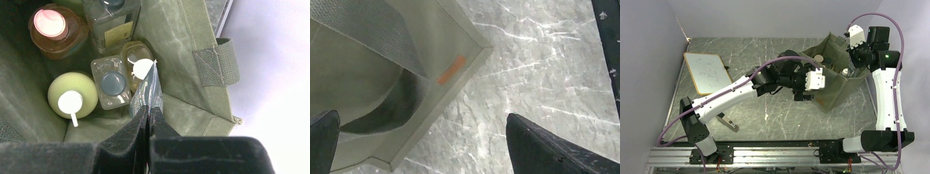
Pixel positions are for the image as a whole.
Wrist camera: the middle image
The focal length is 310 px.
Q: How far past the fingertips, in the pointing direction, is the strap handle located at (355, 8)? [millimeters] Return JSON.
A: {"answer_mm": 79}
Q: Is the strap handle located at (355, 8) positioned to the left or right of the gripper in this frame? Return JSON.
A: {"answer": "left"}
